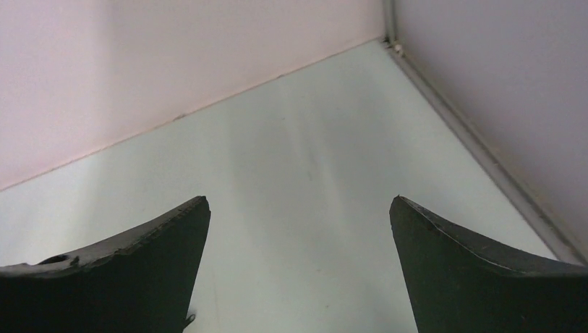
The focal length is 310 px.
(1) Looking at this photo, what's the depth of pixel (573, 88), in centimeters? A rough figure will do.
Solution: 30
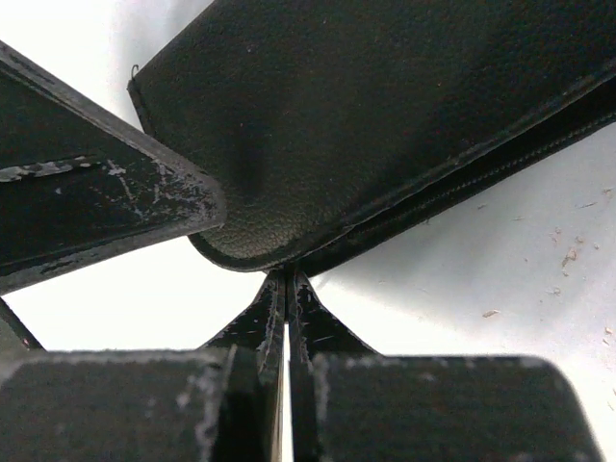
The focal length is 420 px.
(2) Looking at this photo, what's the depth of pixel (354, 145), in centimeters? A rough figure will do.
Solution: 12
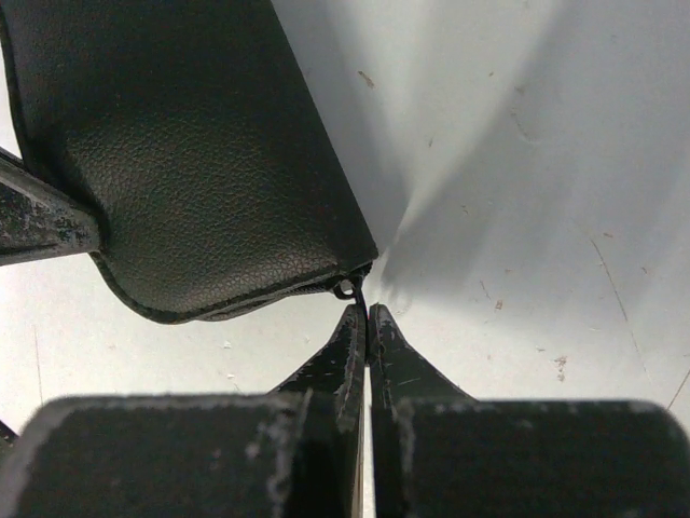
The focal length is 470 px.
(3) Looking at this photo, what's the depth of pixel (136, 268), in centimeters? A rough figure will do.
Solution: 17
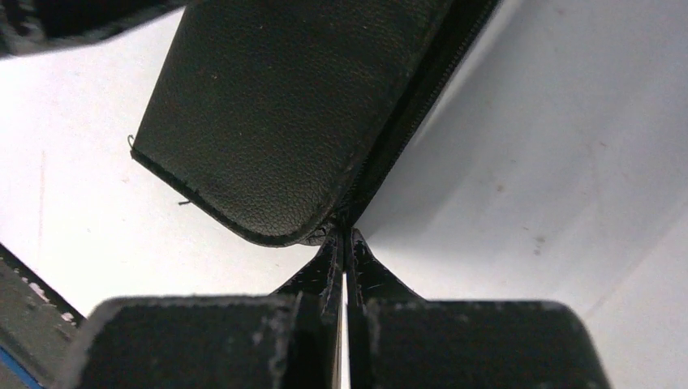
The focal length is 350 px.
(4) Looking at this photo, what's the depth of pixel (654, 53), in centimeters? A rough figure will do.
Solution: 11
